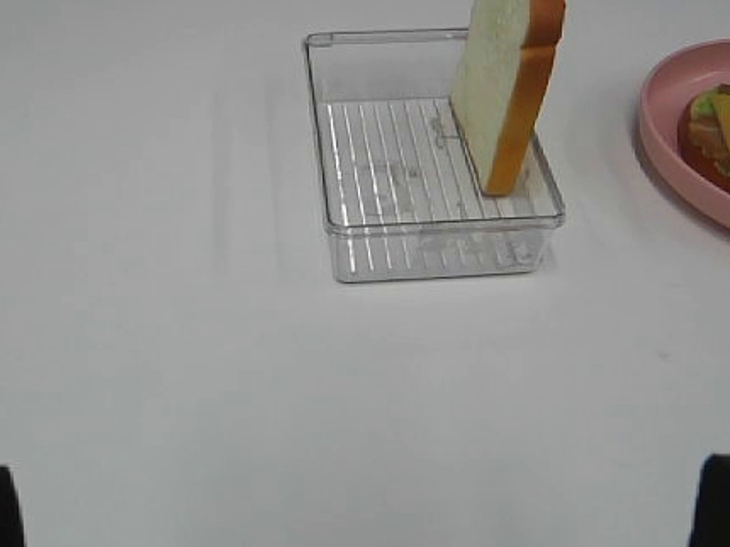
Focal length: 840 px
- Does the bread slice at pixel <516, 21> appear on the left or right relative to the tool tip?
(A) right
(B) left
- (A) right
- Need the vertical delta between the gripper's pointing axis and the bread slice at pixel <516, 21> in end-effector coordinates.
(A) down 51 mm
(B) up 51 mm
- (B) up 51 mm
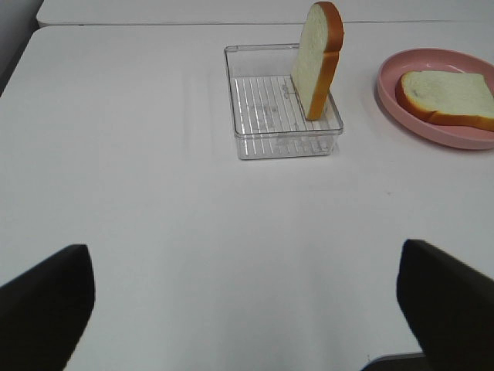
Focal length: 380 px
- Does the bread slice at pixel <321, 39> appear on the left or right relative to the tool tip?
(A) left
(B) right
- (B) right
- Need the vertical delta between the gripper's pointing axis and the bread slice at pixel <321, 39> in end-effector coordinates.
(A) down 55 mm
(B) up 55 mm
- (B) up 55 mm
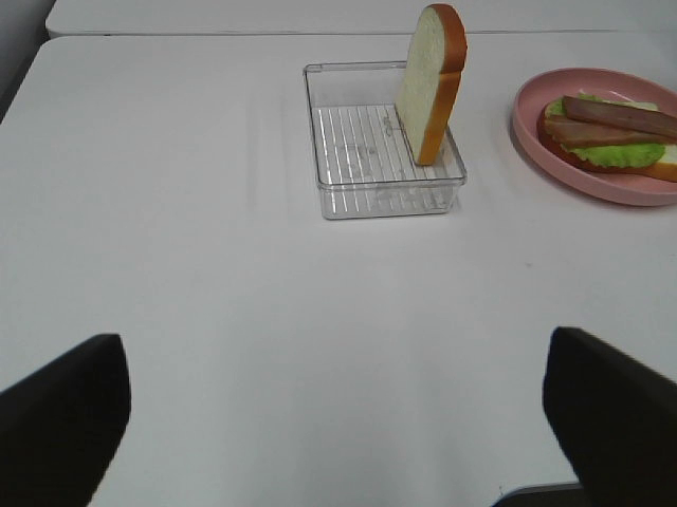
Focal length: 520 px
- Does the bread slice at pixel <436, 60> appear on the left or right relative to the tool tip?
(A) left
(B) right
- (B) right
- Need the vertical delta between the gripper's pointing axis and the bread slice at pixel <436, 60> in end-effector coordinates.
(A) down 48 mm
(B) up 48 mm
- (B) up 48 mm
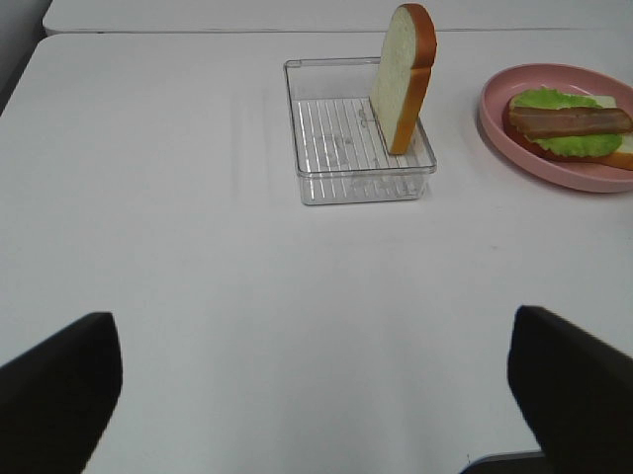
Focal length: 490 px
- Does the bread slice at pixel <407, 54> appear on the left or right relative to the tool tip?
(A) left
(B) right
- (B) right
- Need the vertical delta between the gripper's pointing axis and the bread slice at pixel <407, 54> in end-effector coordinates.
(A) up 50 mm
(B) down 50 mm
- (A) up 50 mm
